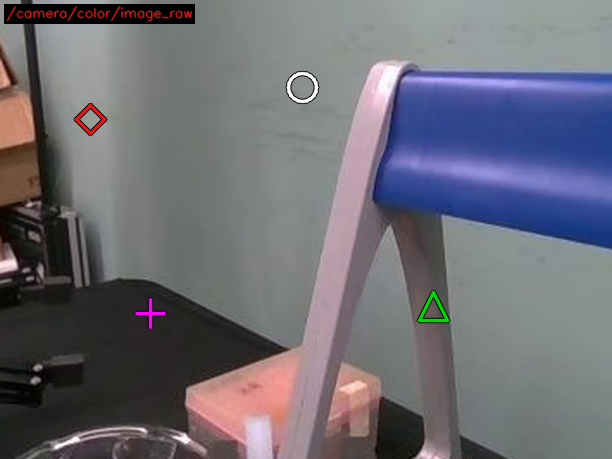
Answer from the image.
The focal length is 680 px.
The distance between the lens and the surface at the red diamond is 163.3 cm.
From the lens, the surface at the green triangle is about 41.1 cm away.
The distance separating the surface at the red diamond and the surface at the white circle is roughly 82.2 cm.
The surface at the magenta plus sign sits 75.4 cm from the camera.
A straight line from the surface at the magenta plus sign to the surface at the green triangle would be 42.7 cm long.
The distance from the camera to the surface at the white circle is 100.3 cm.
